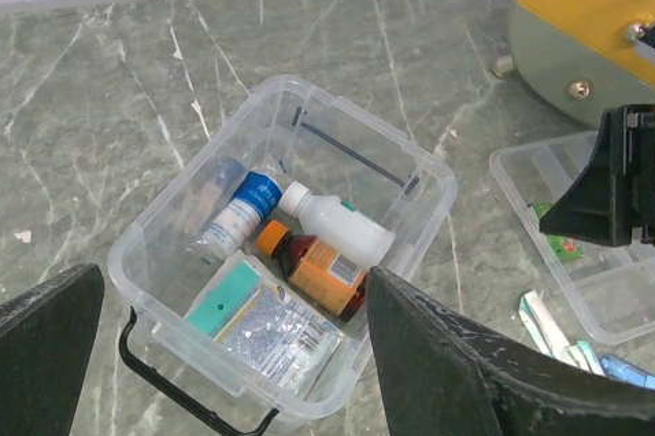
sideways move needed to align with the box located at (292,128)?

right: 2.8 cm

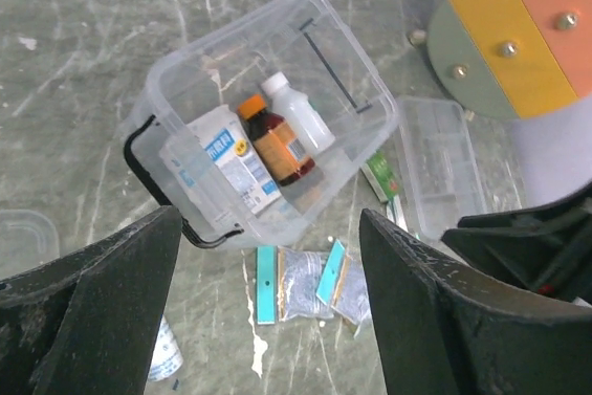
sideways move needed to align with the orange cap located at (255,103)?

left: 3.5 cm

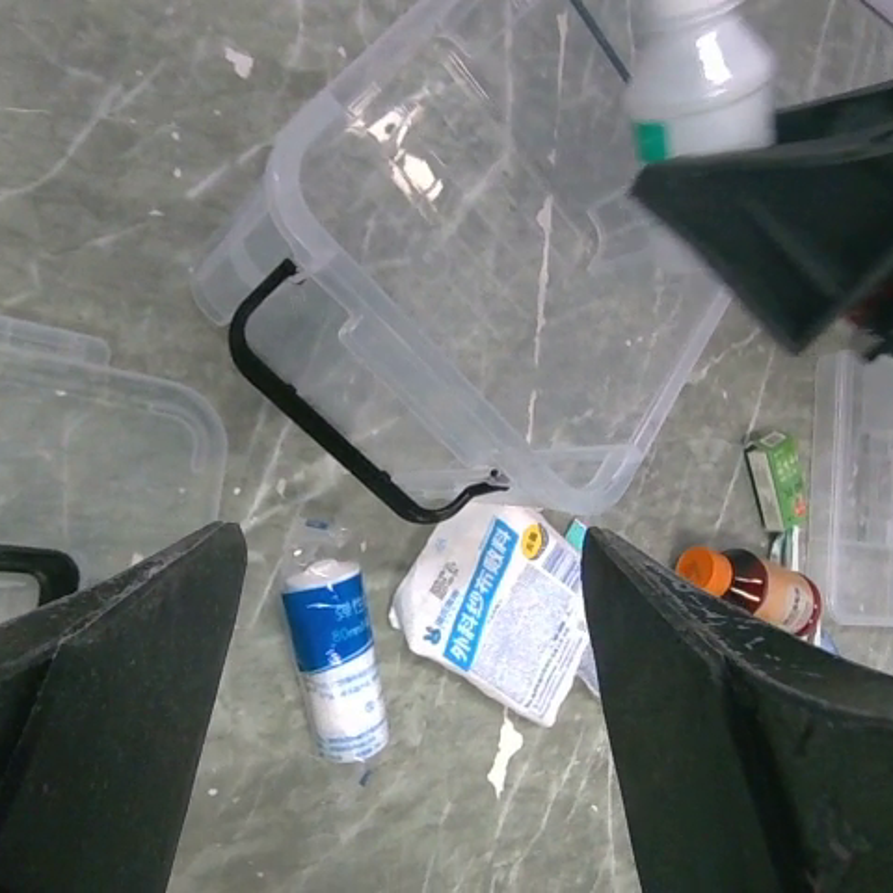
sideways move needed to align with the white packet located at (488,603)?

right: 2.2 cm

